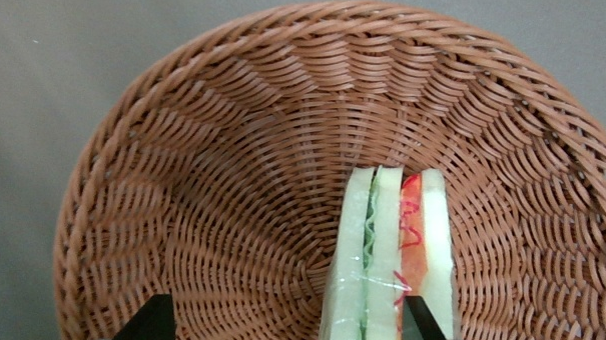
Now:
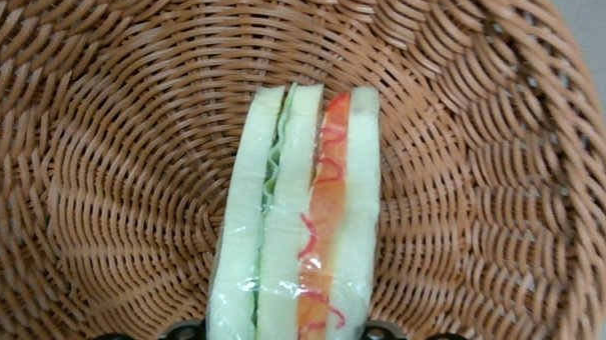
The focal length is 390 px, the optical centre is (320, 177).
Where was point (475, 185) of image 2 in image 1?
[526, 245]
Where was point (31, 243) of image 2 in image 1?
[150, 288]
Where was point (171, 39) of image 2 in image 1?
[281, 126]
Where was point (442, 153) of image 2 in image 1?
[499, 219]
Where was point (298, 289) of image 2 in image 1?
out of view
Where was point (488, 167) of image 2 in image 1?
[539, 232]
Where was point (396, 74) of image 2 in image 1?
[463, 156]
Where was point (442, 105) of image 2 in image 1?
[500, 181]
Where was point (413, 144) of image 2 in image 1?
[477, 213]
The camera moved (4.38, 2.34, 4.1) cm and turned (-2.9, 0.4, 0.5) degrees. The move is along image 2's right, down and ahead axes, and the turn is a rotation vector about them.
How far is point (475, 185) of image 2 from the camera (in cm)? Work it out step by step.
Match in image 1: (526, 245)
Lens distortion: small
Corrected for the turn = (526, 245) rotated by (2.9, -0.4, -0.5) degrees = (522, 223)
Shift in x = 522 - 475 = 47 px
Pixels from centre = 522 - 320 = 202 px
Depth = (focal length · move right - pixels from centre · move ahead) / shift = (390 · 4.38 - 202 · 4.1) / 47 = (1708.2 - 828.2) / 47 = 880 / 47 = 18.7 cm
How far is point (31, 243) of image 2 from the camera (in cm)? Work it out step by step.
Match in image 1: (150, 288)
Lens distortion: small
Corrected for the turn = (150, 288) rotated by (2.9, -0.4, -0.5) degrees = (150, 269)
Shift in x = 150 - 31 = 119 px
Pixels from centre = 150 - 320 = -170 px
Depth = (focal length · move right - pixels from centre · move ahead) / shift = (390 · 4.38 - (-170) · 4.1) / 119 = (1708.2 - (-697)) / 119 = 2405.2 / 119 = 20.2 cm
